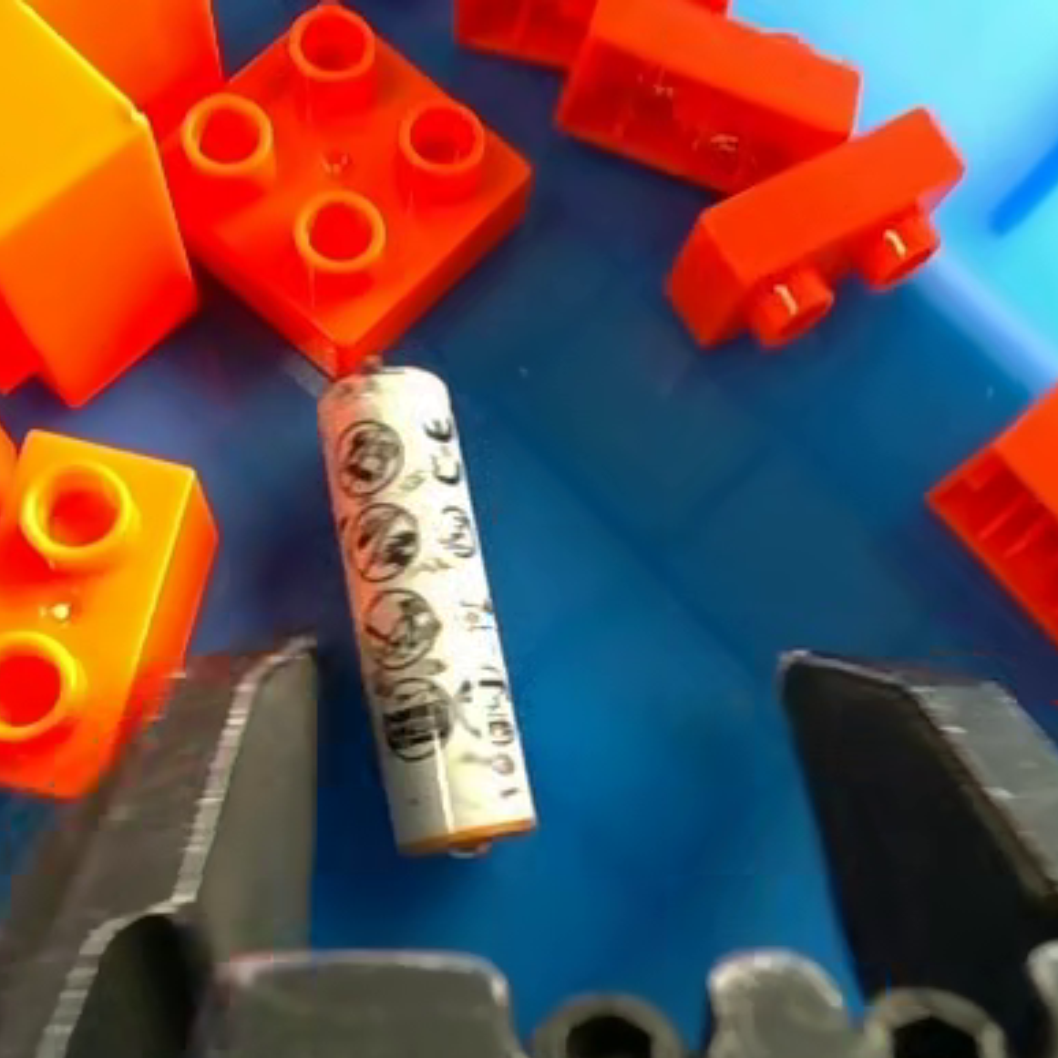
<question>What depth would a depth sensor at the camera report for the small orange block at pixel x=337, y=190? Use a full sentence.</question>
<answer>The small orange block at pixel x=337, y=190 appears at a camera distance of 11.5 cm.</answer>
<question>Please estimate the real-world length of the battery, taking its longest visible dimension. Use a full sentence.</question>
<answer>The overall length of the battery works out to 4.8 cm.</answer>
<question>Planning a pinch grasp on the small orange block at pixel x=337, y=190: how wide is it? Use a full sentence.</question>
<answer>In reality, the small orange block at pixel x=337, y=190 is 3.2 cm wide.</answer>
<question>What depth would a depth sensor at the camera report for the battery? Use a full sentence.</question>
<answer>The camera depth at the battery is 10.0 cm.</answer>
<question>3 cm: is the battery wider than that? Reply YES or NO.</question>
<answer>NO</answer>
